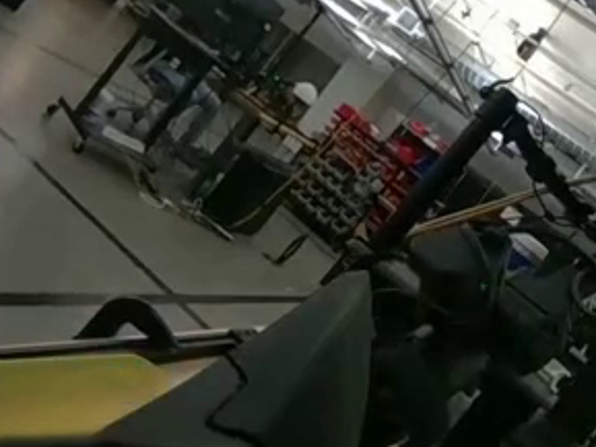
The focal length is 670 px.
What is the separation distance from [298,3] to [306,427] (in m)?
5.138

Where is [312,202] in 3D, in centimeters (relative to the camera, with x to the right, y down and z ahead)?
(10.9, -13.4, 432.9)

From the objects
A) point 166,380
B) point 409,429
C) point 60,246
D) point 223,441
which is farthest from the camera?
point 60,246

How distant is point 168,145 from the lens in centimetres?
428.7

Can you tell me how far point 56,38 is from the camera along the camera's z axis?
491.7cm

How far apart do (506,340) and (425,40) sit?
4.693m

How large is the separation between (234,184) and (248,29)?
3.093ft

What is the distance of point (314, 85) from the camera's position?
15.341 ft

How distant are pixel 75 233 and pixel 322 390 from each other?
2788 mm

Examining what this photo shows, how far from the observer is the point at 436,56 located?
4.786 m

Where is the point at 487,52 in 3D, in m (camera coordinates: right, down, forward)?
(1.412, -1.282, 4.782)

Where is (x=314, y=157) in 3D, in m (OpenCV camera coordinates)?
(0.120, -0.422, 4.313)

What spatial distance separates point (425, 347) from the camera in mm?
430

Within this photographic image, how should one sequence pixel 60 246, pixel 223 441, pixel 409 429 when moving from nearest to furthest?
pixel 223 441 → pixel 409 429 → pixel 60 246

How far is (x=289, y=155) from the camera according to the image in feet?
14.407

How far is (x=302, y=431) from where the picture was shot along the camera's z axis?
0.070 m

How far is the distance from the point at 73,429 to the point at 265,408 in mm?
476

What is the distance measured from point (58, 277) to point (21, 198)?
484mm

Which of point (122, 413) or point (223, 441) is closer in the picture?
point (223, 441)

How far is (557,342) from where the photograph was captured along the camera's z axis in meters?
0.480

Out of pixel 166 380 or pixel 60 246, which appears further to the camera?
pixel 60 246

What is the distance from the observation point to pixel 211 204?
422.3 cm

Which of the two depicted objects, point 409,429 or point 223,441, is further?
point 409,429
